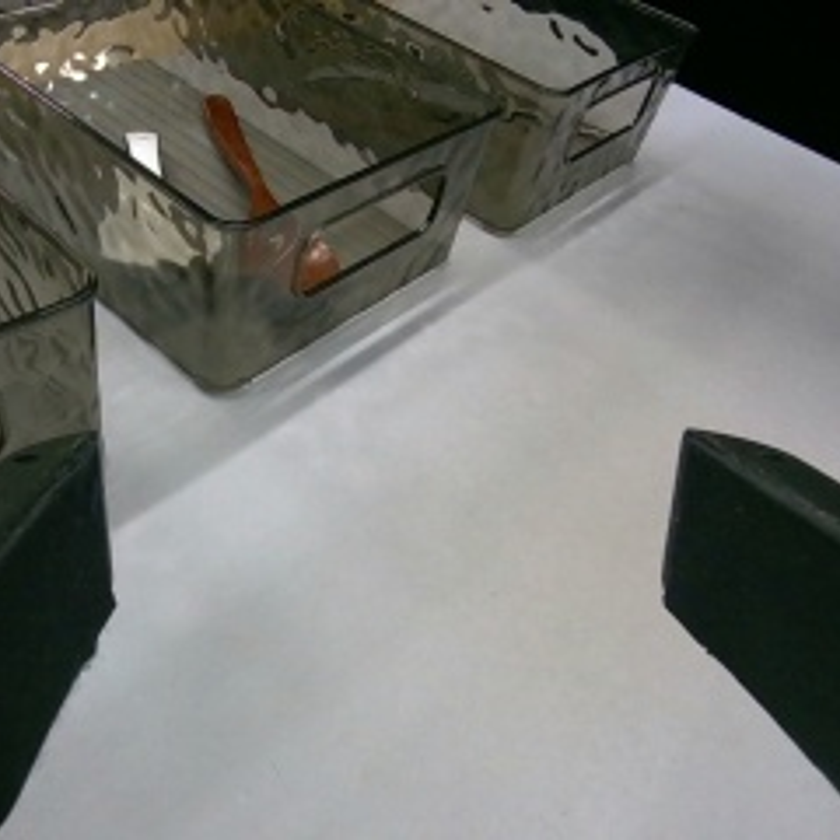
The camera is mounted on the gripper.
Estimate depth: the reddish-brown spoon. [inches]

12.4 inches

